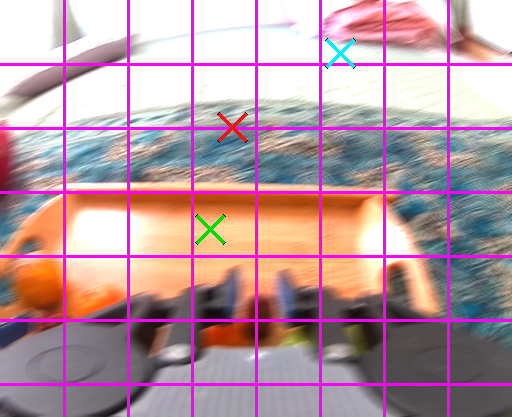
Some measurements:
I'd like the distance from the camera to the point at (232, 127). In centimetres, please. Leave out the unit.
38.1
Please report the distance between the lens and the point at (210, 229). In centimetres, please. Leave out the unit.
23.8
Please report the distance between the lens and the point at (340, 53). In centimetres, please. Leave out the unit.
73.4
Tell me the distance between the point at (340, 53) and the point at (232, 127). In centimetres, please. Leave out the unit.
58.9
